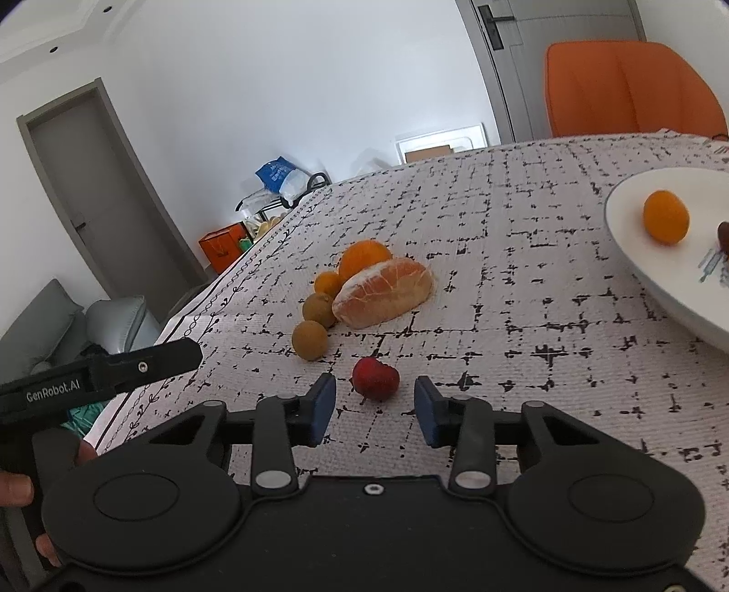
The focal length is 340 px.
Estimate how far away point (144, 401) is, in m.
0.258
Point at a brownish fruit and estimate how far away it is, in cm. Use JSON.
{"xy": [310, 344], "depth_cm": 22.0}
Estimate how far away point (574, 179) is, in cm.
28.6
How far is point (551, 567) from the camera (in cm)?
3.3
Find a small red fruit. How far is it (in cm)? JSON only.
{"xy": [376, 381], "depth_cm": 17.1}
